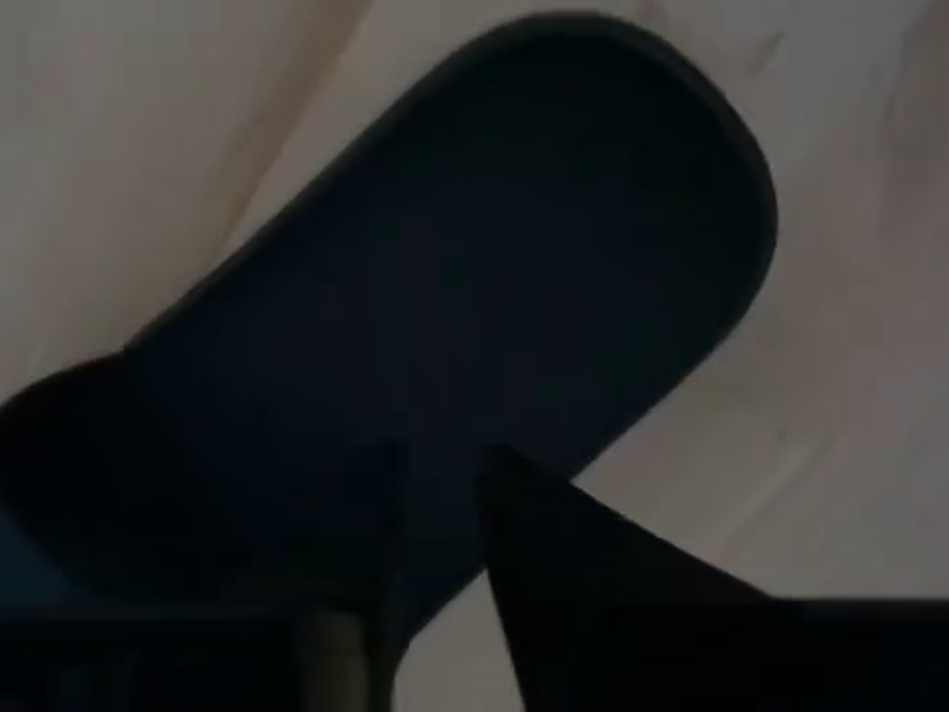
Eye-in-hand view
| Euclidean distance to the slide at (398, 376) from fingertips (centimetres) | 3.4 |
